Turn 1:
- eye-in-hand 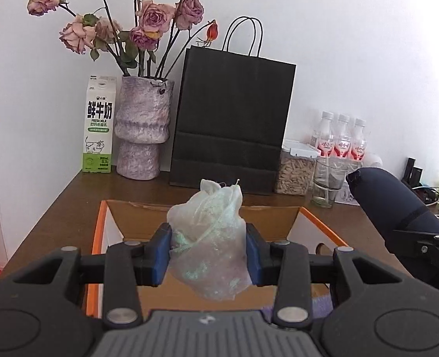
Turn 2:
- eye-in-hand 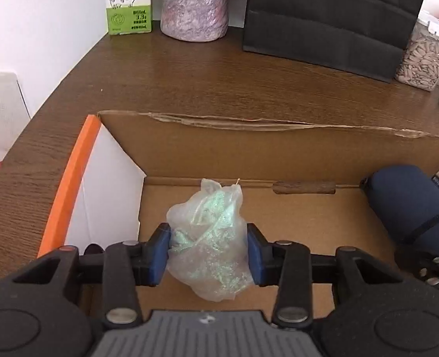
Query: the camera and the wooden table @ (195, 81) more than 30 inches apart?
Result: no
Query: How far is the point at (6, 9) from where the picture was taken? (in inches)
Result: 17.8
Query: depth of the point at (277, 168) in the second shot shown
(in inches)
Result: 8.8
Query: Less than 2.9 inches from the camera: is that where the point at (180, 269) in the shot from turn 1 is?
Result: no
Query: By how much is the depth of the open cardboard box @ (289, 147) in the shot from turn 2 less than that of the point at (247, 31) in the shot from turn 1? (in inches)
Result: 19.1
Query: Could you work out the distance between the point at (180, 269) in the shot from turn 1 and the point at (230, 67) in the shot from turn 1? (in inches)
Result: 22.9
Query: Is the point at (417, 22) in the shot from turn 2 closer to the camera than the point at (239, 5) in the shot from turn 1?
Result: yes
